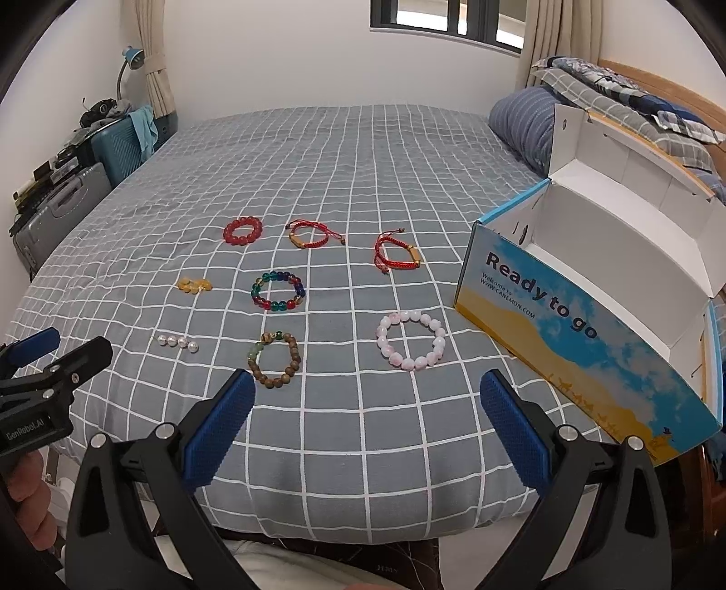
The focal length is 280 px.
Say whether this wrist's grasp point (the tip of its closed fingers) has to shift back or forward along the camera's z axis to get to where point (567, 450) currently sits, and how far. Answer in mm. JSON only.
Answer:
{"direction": "back", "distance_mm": 75}

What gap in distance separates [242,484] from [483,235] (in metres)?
0.294

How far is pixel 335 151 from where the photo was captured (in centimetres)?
71.5

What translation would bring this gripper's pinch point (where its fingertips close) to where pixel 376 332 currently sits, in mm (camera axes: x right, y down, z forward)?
(5, 0, 150)

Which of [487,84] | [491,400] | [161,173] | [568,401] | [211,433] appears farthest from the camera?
[487,84]

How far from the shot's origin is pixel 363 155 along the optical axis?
0.695 meters

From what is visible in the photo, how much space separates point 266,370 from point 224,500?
13.0cm

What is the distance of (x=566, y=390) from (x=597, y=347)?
0.070 m

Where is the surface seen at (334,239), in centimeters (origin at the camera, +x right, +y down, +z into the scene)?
(-5.0, -7.8, 38.3)

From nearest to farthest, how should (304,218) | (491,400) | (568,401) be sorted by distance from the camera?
(491,400) < (568,401) < (304,218)

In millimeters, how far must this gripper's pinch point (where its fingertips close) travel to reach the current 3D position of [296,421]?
122

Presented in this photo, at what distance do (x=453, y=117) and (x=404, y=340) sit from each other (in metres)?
1.091

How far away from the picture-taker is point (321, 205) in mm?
468

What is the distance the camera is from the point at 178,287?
310 millimetres

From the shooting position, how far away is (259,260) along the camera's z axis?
0.350m

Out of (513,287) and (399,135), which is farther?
(399,135)

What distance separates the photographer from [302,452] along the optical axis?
192 millimetres

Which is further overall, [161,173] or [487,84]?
[487,84]

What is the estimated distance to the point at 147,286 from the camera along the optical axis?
0.310m

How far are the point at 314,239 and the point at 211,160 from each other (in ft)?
2.143

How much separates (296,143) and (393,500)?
0.928 meters

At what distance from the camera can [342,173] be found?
1.950 ft

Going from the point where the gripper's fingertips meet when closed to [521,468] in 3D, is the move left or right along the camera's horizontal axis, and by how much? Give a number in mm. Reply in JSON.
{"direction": "right", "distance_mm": 47}

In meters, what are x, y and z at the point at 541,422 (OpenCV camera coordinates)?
(0.054, 0.040, 0.070)

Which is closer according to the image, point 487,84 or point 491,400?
point 491,400

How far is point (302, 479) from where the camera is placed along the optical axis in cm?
17.8

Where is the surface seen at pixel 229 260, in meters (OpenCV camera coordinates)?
(-0.194, -0.049, 0.350)
